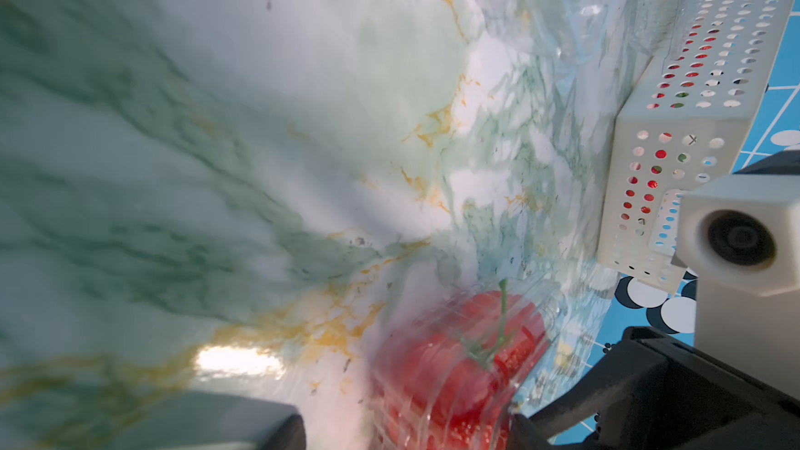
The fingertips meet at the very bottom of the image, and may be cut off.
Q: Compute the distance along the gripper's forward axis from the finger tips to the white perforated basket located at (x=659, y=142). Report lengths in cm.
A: 20.2 cm
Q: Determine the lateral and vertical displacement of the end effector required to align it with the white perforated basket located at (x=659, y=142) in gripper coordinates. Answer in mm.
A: Right: 213 mm, then up: 53 mm
